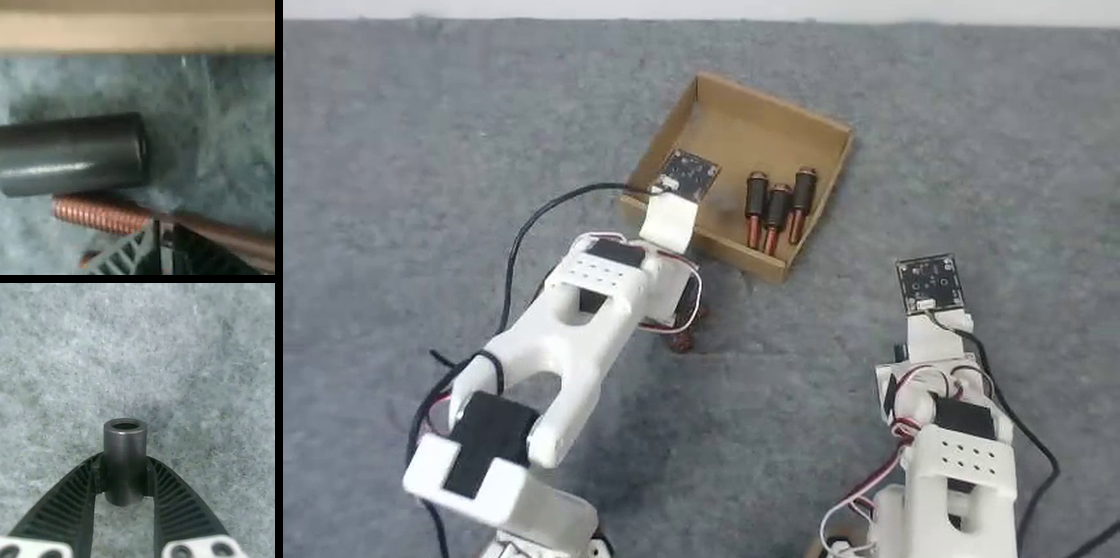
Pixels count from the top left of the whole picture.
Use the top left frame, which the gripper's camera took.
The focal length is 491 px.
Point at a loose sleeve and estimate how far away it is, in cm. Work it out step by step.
Position in the image: (69, 153)
Endpoints: (67, 118), (74, 192)
Size in the image = √((74 − 67)² + (192 − 118)²) = 74 px
Physical size ≈ 1.9 cm
Distance = focal length × physical size / size in the image = 491 × 1.9 / 74 = 12.6 cm
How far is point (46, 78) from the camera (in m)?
0.13
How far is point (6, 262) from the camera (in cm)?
13.8
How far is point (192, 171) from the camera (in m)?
0.14
